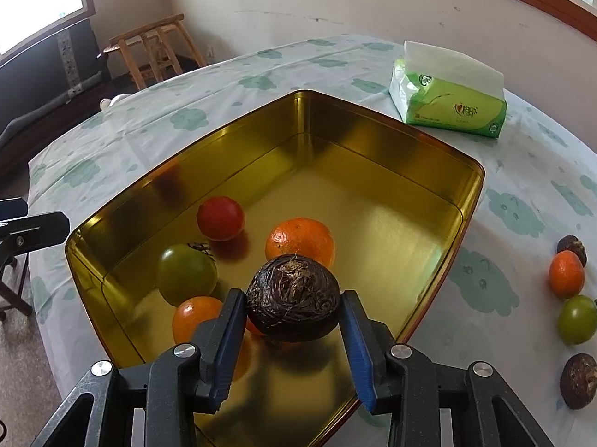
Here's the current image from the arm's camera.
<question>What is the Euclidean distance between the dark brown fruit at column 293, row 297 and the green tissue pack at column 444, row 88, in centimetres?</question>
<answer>Approximately 27.9 centimetres.</answer>
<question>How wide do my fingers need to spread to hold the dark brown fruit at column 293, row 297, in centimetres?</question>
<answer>Approximately 3.7 centimetres.</answer>
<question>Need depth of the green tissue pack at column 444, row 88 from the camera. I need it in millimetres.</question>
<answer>Approximately 248 millimetres.</answer>
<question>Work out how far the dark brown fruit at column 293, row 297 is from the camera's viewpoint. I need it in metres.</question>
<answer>Approximately 0.104 metres.</answer>
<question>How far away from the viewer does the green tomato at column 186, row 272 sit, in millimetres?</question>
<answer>Approximately 144 millimetres.</answer>
